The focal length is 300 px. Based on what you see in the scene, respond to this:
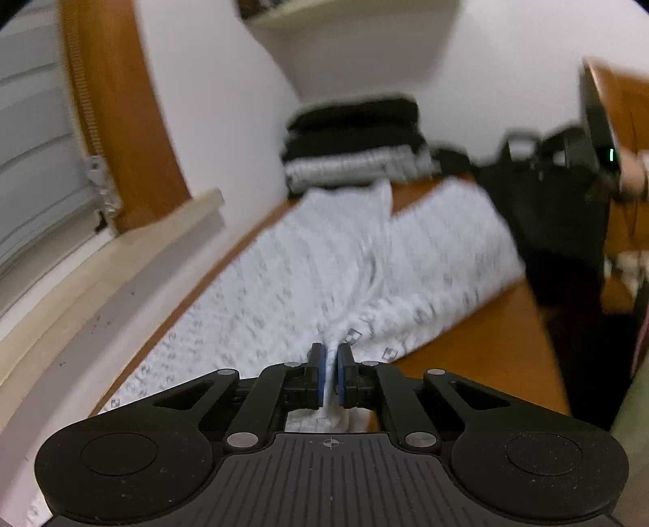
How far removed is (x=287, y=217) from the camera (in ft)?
1.827

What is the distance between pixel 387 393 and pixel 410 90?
2.941ft

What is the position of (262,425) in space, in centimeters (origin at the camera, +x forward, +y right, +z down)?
(6.5, -1.7, 3.5)

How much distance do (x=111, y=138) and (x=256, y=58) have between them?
1.528 feet

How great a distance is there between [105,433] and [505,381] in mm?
222

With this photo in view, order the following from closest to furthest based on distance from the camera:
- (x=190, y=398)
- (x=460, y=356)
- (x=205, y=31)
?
(x=190, y=398) → (x=460, y=356) → (x=205, y=31)

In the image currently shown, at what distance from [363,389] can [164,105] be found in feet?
1.504

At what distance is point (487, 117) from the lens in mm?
724

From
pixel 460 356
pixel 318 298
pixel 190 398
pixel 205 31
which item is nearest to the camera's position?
pixel 190 398

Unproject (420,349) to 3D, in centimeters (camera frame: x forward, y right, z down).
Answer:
(22.9, 7.0, 5.7)

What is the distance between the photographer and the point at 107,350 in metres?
0.268

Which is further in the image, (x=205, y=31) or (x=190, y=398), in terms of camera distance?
(x=205, y=31)

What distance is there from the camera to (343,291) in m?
0.306

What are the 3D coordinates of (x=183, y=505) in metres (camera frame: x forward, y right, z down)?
(0.036, -0.026, 0.039)

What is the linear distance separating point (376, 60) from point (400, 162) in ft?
1.303

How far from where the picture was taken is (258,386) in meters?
0.089

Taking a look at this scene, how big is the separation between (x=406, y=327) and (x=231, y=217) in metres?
0.405

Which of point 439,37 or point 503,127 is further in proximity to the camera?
point 503,127

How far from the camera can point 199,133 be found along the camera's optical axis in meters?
0.424

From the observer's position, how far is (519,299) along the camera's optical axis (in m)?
0.242

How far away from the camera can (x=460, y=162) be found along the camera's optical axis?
0.625 metres

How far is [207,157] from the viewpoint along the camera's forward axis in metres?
0.447

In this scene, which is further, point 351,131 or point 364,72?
point 364,72
